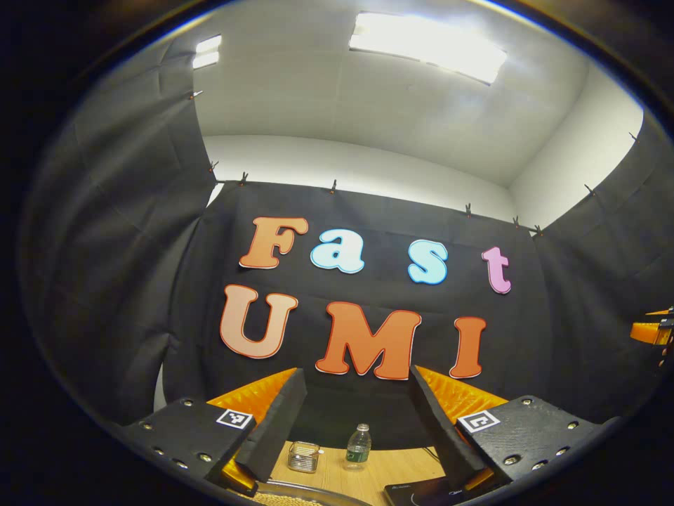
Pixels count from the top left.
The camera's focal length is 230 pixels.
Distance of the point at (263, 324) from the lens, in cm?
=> 63.8 cm
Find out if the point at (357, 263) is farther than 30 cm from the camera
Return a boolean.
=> true
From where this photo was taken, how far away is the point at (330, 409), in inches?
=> 21.8 in
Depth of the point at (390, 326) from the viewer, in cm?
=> 62.8 cm
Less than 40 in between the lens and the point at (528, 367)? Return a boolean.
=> true
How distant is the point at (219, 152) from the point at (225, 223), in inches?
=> 52.6 in
